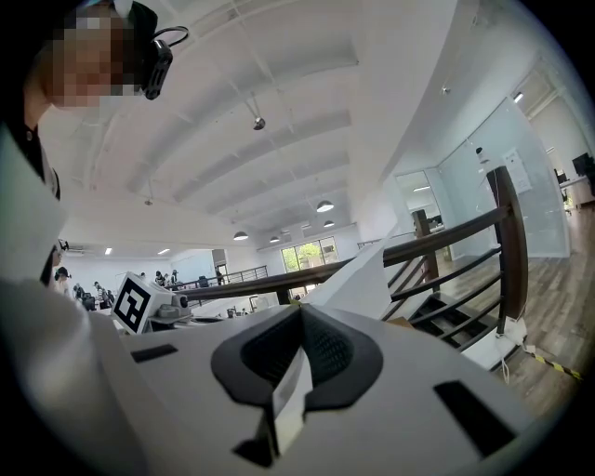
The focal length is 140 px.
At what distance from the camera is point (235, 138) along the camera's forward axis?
2424mm

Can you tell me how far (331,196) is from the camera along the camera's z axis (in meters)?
5.41

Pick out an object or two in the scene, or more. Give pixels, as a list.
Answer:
- paper (294,395)
- sheet (371,280)

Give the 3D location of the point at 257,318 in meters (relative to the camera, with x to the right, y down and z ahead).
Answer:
(-0.028, 0.052, 0.081)

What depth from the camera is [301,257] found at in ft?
18.17

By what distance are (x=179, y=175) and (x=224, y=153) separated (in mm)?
1372

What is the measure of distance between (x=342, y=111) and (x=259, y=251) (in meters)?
5.55

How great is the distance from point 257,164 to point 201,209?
9.098 ft

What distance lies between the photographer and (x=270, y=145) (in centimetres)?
287.3

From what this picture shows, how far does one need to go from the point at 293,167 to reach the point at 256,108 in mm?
2002

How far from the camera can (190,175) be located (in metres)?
2.91

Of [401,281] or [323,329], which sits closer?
[323,329]

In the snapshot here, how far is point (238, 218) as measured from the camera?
5.50 metres

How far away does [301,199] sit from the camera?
5.26 meters

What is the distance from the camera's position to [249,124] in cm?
217.0

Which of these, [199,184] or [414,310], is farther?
[199,184]

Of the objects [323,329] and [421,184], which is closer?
[323,329]

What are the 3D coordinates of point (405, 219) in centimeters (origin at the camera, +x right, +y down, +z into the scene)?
(235.2, -38.1, 272.9)
